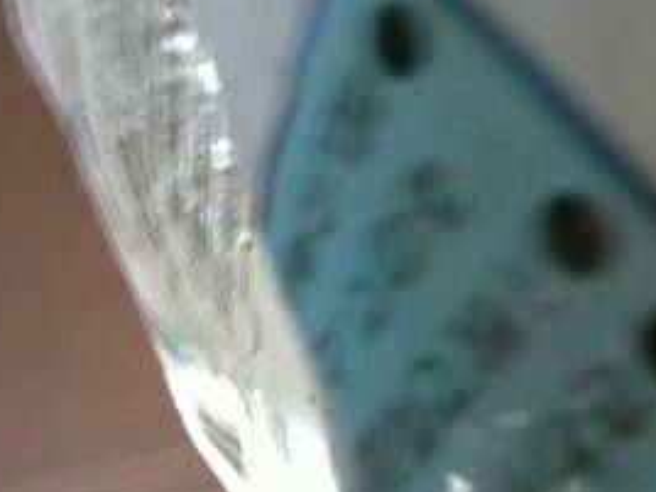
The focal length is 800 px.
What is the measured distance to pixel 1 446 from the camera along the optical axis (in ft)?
1.173

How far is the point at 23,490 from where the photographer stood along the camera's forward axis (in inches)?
14.03

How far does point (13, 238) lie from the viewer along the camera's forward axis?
0.339 m

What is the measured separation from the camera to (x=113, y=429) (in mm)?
333

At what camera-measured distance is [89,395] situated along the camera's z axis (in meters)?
0.335

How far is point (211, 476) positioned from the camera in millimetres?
318

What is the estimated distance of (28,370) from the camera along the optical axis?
34.6cm

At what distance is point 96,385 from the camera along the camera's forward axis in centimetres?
33.3
